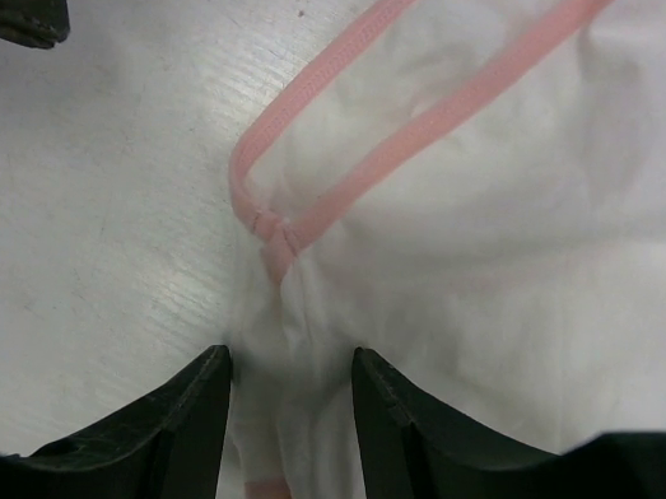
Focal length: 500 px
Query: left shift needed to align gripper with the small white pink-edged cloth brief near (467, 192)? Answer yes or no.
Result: No
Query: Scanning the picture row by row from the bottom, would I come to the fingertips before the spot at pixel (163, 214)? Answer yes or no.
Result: Yes
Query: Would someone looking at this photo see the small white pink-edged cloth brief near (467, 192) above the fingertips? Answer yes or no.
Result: Yes
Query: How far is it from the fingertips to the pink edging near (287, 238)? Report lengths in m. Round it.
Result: Approx. 0.03 meters
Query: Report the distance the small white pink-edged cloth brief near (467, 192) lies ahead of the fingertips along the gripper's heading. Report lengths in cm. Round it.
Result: Approx. 3 centimeters
